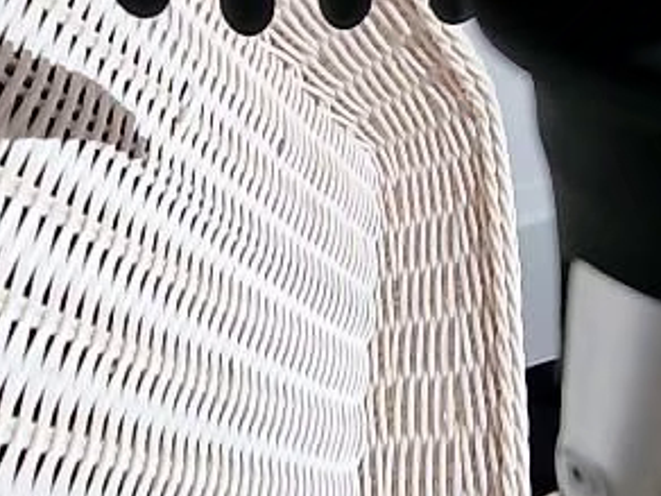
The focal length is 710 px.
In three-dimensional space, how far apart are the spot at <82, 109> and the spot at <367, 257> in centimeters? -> Around 16 cm, point to point.
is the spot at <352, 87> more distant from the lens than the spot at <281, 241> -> Yep
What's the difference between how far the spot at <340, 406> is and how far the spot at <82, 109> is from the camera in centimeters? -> Close to 9 cm.
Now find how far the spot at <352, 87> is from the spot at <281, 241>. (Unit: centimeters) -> Somewhere around 9 cm.
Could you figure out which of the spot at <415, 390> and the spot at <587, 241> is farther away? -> Farther: the spot at <415, 390>
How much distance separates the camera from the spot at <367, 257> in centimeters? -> 31 cm or so.
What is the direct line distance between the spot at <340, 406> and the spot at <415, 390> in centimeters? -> About 3 cm.
